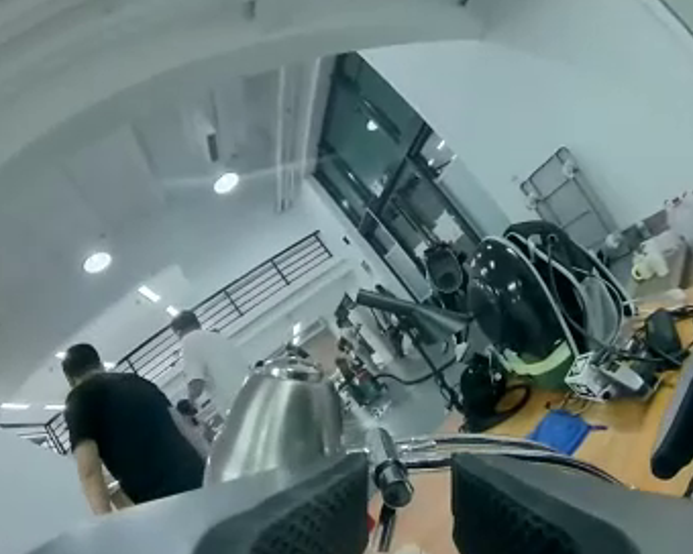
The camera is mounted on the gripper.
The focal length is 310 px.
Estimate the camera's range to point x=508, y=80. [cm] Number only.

227.5

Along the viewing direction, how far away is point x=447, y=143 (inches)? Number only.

125.3

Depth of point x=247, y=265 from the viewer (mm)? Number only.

6099

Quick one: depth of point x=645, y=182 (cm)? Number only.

170.1

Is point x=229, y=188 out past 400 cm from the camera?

Yep

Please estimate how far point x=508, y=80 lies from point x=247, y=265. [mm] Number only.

5280

